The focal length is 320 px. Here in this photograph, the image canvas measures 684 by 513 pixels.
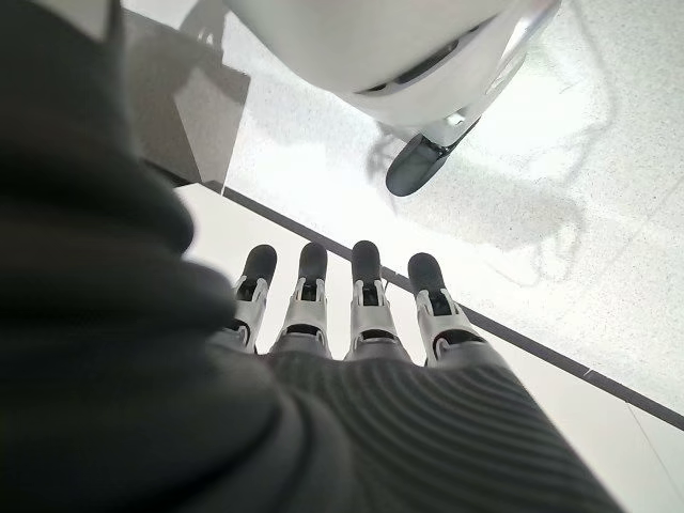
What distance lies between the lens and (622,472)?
331 millimetres

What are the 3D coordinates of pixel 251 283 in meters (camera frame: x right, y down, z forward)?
(-0.022, 0.009, 0.113)

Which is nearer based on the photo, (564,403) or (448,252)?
(564,403)

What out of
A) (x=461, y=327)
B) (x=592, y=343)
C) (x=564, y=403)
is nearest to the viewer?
(x=461, y=327)

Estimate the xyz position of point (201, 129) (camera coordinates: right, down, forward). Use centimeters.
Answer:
(-21.0, -24.1, 59.9)

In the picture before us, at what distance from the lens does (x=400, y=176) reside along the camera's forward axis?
481mm

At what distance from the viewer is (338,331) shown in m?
0.380

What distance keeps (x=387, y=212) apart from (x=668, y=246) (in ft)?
1.322

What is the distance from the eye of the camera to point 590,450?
0.347m

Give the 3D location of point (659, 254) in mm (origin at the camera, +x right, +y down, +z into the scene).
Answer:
(504, -4, 451)

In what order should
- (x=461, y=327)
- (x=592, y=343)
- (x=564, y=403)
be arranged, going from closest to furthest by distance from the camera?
(x=461, y=327)
(x=564, y=403)
(x=592, y=343)

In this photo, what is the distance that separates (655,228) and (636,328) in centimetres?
15.9

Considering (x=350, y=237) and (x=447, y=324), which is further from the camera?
(x=350, y=237)

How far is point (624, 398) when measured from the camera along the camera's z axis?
0.523m

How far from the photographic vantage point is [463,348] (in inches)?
3.37

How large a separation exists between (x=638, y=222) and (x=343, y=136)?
0.452 metres

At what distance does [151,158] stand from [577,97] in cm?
72.6

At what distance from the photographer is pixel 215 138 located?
1.950 ft

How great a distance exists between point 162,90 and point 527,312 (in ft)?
2.506

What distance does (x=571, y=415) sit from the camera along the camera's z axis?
0.386 metres

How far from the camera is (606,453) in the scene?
0.348 metres

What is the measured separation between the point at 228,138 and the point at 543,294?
60.5cm

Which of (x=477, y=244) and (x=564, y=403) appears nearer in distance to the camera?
(x=564, y=403)
